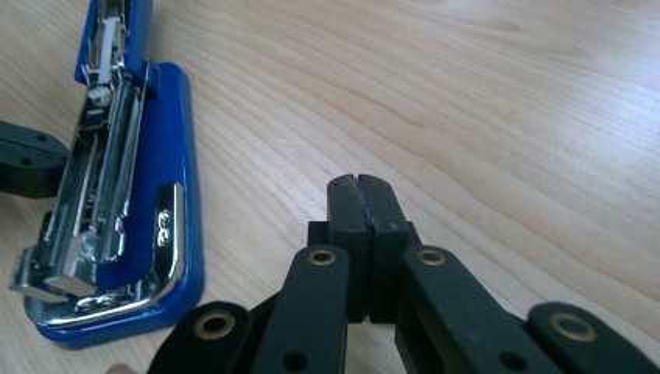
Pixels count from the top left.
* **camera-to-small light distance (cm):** Can't see any small light
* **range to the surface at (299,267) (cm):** 6.7
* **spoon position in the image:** Can't see any spoon
